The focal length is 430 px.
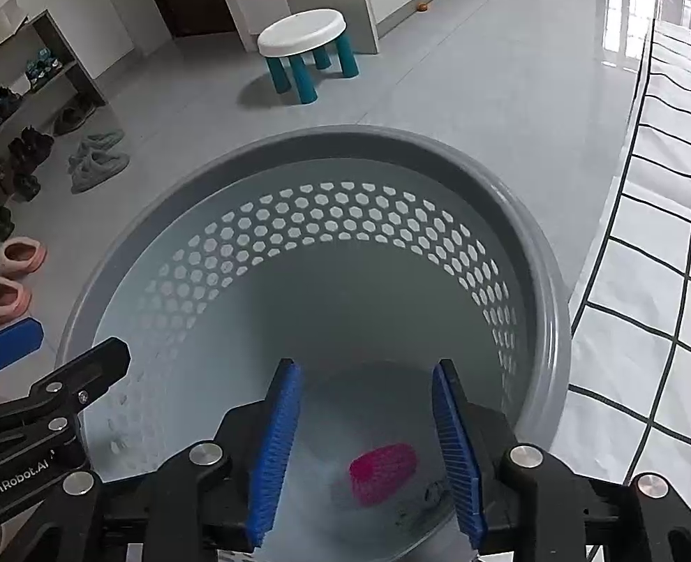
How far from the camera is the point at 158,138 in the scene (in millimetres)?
1296

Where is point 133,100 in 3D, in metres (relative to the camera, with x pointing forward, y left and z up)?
(1.607, 0.942, 0.789)

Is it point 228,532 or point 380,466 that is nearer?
point 228,532

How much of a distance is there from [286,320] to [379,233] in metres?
0.12

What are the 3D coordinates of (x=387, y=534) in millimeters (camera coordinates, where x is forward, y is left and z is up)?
(324, -34, -219)

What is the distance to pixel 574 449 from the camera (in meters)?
0.14

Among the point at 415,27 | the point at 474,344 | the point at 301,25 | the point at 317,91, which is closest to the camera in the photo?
the point at 474,344

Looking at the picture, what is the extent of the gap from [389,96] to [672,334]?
108.7 centimetres

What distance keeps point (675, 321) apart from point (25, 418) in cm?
26.1

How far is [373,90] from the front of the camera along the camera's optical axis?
3.706ft

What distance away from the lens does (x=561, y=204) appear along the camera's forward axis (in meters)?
0.76

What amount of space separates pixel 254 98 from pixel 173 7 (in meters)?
1.24

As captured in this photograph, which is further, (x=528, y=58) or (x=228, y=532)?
(x=528, y=58)

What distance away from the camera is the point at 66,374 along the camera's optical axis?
137 millimetres

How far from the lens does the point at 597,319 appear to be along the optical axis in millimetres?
160

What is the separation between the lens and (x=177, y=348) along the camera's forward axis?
0.29m

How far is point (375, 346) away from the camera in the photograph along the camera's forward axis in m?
0.39

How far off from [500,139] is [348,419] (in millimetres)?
764

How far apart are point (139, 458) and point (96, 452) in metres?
0.04

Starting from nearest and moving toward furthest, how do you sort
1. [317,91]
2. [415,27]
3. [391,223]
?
[391,223] → [317,91] → [415,27]

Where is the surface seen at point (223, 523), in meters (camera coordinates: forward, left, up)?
(0.062, 0.021, -0.041)

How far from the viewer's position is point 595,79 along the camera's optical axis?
977mm

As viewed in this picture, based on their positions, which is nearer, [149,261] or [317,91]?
[149,261]
